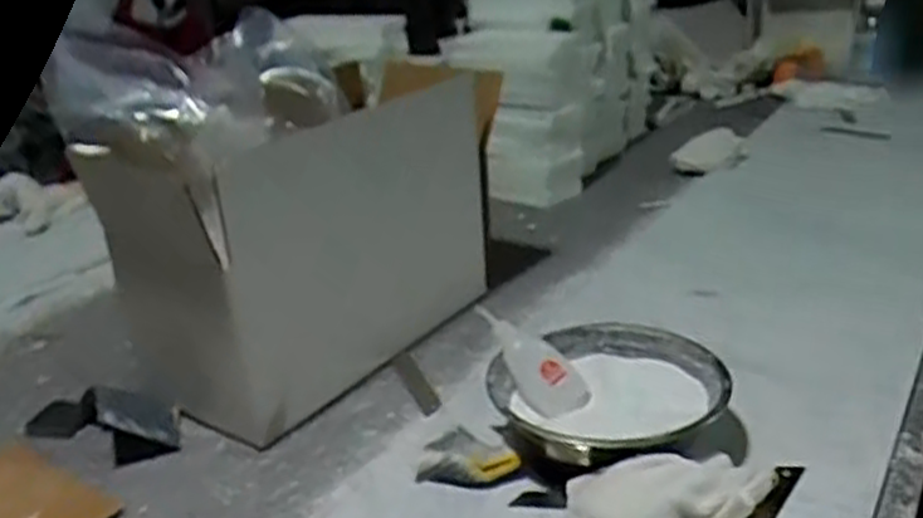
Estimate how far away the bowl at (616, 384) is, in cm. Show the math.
Edge pixels: (508, 423), (723, 363)
Physical size ≈ 15.9 cm
Size in the image = √((723 - 508)² + (423 - 363)²) = 223 px
Focal length ≈ 920 px
Depth = focal length · physical size / size in the image = 920 · 15.9 / 223 = 65.6 cm
